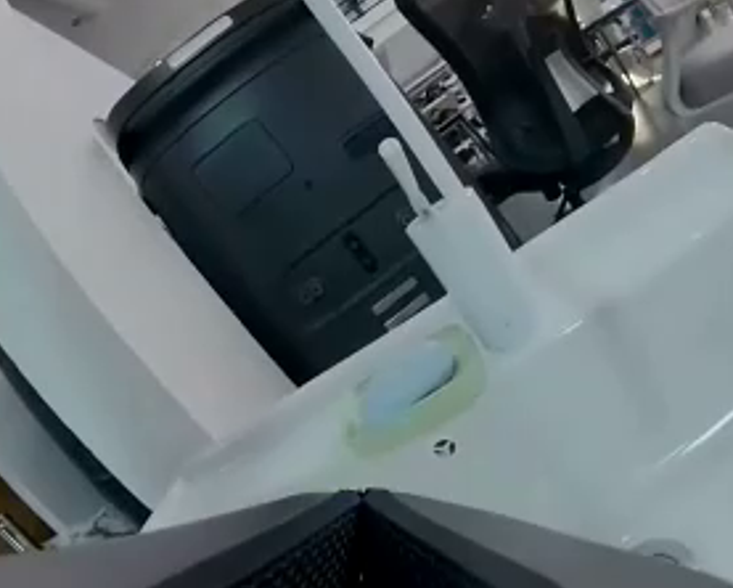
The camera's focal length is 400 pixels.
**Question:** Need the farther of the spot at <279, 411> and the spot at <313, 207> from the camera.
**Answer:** The spot at <313, 207>

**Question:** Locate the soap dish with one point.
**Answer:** <414, 388>

